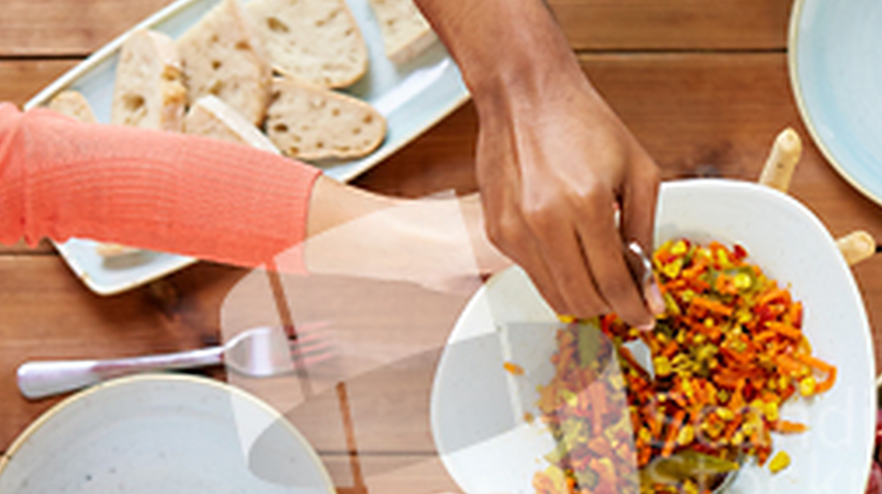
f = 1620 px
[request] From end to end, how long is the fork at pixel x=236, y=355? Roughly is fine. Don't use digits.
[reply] Twenty centimetres
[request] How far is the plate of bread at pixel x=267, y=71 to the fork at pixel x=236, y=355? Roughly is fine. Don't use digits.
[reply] Eighteen centimetres
